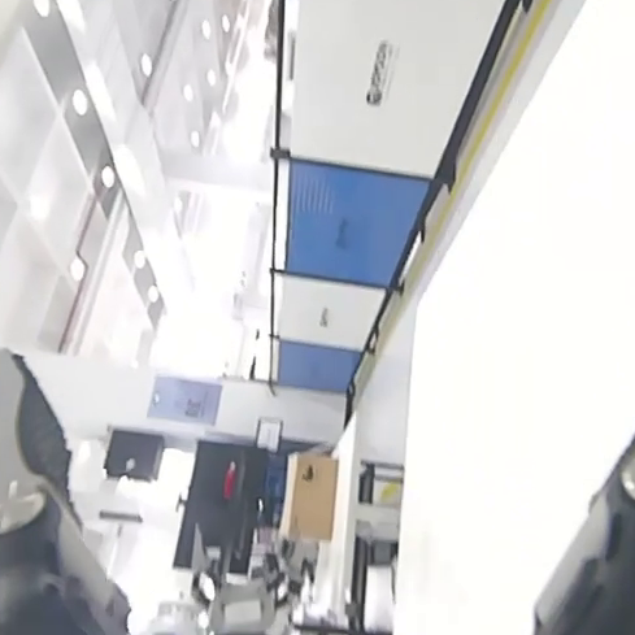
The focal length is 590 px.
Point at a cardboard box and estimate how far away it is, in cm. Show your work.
Position in the image: (313, 475)
Edge pixels: (306, 539), (315, 453)
Span in the image = √((315 − 306)² + (539 − 453)²) = 86 px
Actual span ≈ 29.8 cm
Depth = focal length × actual span ÷ span in the image = 590 × 29.8 ÷ 86 = 204.4 cm
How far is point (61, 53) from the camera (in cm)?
677.5
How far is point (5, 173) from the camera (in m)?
6.32
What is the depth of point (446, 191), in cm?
377.2
